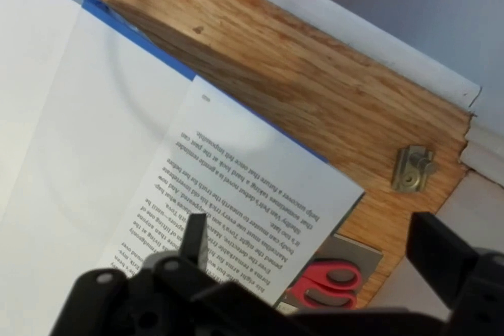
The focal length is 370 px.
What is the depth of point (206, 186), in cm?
18.7
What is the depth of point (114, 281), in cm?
10.5
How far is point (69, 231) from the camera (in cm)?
22.4
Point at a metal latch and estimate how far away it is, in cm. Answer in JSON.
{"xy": [411, 173], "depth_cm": 26.9}
